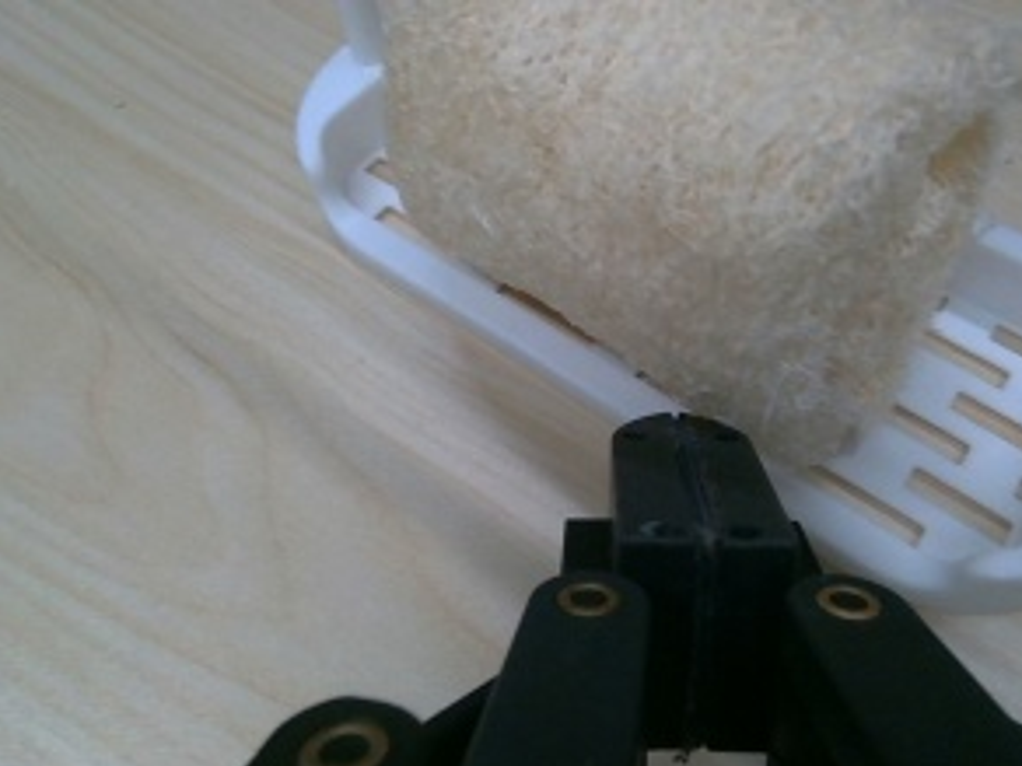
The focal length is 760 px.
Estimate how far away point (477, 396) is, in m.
0.135
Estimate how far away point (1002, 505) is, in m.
0.123
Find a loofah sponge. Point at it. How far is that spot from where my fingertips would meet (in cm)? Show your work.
Where the fingertips would meet: pixel (657, 463), depth ≈ 11.2 cm
Loofah sponge: pixel (698, 166), depth ≈ 8.7 cm
Ahead = object depth - fingertip depth = 8.7 - 11.2 = -2.5 cm
Right of the fingertips ≈ 0.3 cm
Down from the fingertips ≈ -3.5 cm
Straight-line distance = √(ahead² + right² + down²) = √((-2.5)² + 0.3² + (-3.5)²) = 4.3 cm
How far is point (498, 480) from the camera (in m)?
0.127
